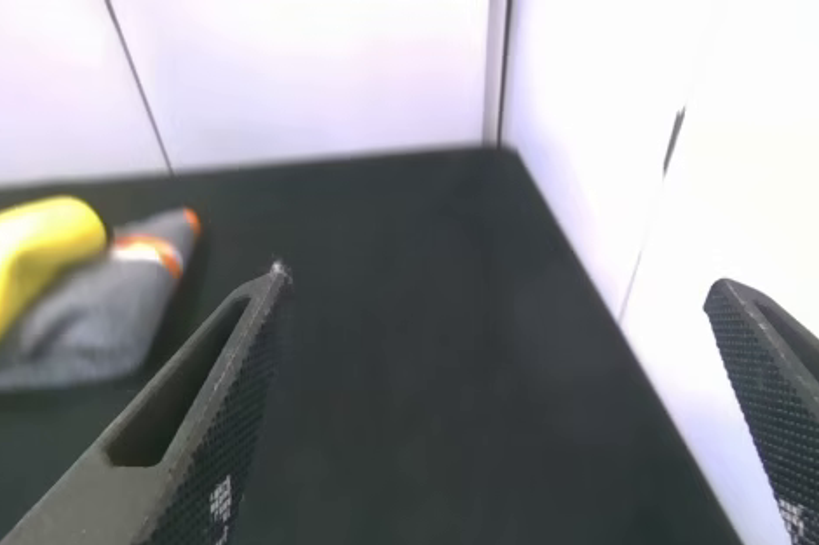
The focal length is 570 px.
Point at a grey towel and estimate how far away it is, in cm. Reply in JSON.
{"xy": [81, 336], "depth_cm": 43.2}
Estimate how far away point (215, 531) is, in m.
0.085
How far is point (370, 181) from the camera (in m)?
0.693
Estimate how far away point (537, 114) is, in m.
0.647
